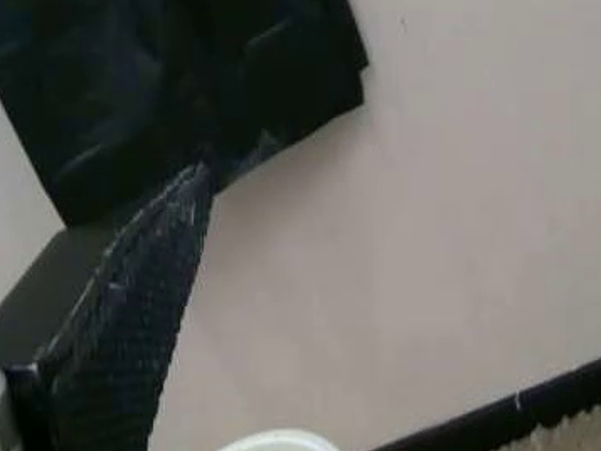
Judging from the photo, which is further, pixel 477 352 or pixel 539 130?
pixel 477 352

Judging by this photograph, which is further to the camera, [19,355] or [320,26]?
[320,26]

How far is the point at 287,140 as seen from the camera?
1.858 feet

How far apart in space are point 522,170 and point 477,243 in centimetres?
8.3

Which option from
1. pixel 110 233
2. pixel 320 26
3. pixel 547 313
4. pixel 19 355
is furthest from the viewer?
pixel 547 313

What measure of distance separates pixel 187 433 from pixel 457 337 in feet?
1.221

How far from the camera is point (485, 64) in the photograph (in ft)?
1.750

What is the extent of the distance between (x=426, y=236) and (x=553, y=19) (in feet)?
0.733

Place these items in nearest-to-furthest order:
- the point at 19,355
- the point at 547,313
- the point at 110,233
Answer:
the point at 19,355 → the point at 110,233 → the point at 547,313

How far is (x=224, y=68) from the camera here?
0.541 meters

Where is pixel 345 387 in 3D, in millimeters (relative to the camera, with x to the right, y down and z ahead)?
(61, 155, 711)

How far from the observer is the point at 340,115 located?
559mm

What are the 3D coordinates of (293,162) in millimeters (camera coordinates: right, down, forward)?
(-5, -53, 608)

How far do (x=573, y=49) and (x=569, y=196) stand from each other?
126mm

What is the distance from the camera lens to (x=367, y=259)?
63.8 cm

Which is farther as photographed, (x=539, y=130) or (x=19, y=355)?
(x=539, y=130)

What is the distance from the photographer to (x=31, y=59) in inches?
20.44

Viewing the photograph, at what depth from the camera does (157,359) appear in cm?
9.9

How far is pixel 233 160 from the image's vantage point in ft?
1.865

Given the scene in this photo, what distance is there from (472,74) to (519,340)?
10.49 inches

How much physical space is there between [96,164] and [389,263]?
0.319m

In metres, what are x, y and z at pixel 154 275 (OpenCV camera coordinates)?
(-0.024, 0.006, 0.098)

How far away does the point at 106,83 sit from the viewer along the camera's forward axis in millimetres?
534
